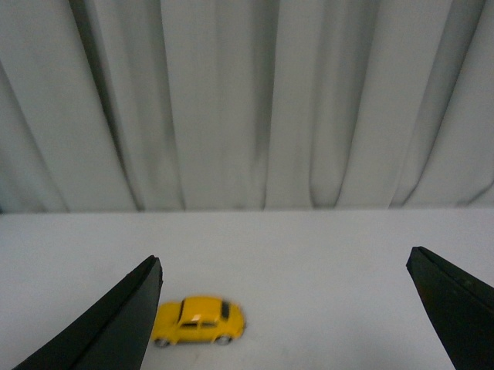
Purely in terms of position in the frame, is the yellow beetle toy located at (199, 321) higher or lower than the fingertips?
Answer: Lower
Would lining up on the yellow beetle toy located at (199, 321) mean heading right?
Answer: Nope
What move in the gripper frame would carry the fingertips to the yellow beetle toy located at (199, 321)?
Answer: 2.4 inches left; 8.8 inches down; 5.6 inches forward
